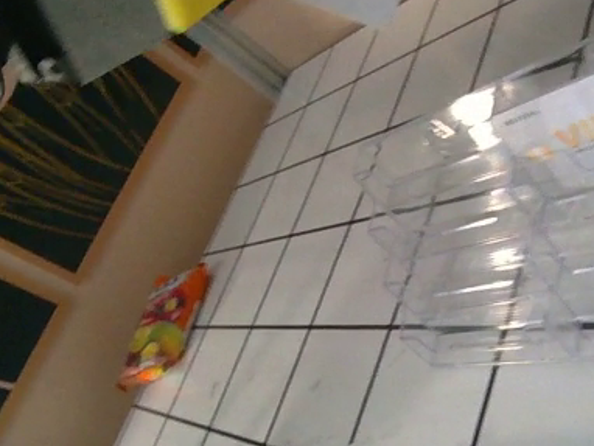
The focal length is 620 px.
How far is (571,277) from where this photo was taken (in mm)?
313

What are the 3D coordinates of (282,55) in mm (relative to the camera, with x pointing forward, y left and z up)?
(931, 19, 244)

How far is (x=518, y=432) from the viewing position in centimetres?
28.8

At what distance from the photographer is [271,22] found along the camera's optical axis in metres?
0.88

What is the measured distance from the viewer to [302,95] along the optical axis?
2.649 feet

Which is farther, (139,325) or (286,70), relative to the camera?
(286,70)

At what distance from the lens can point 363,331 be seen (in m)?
0.44

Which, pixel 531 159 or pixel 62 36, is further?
pixel 531 159

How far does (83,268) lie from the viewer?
2.575 feet

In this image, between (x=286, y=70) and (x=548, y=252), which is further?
(x=286, y=70)

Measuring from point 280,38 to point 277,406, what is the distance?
584mm

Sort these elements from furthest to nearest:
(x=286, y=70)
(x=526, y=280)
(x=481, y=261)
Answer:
(x=286, y=70) > (x=481, y=261) > (x=526, y=280)

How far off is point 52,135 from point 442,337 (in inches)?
23.86

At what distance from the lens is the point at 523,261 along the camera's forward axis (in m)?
0.35

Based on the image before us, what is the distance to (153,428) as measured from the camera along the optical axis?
639 millimetres

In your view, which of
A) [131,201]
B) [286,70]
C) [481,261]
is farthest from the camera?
[286,70]

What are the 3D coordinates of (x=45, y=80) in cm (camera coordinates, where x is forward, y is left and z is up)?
(18.5, 7.0, 4.0)

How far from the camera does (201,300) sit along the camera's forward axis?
2.317 feet

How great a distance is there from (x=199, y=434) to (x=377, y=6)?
1.546 feet

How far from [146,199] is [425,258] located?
0.51m

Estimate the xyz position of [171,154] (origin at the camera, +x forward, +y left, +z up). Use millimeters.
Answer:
(870, 168, 91)

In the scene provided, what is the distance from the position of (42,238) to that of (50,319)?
98 mm

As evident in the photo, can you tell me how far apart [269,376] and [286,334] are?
0.04 m
